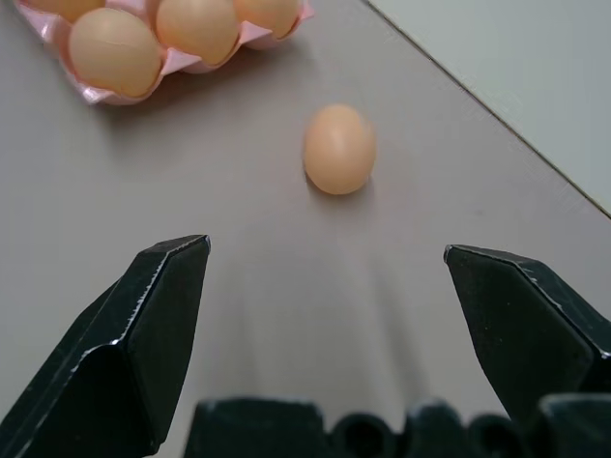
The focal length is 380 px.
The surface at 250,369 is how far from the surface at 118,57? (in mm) About 157 millimetres.
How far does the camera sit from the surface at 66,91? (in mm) About 203 millimetres.
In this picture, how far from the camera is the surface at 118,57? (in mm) About 179 millimetres.
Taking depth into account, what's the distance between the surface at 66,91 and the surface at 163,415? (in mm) About 202 millimetres.
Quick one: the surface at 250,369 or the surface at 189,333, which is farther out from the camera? The surface at 250,369.
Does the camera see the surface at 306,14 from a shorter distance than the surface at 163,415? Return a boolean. False
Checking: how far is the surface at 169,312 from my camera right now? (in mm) About 71 millimetres.
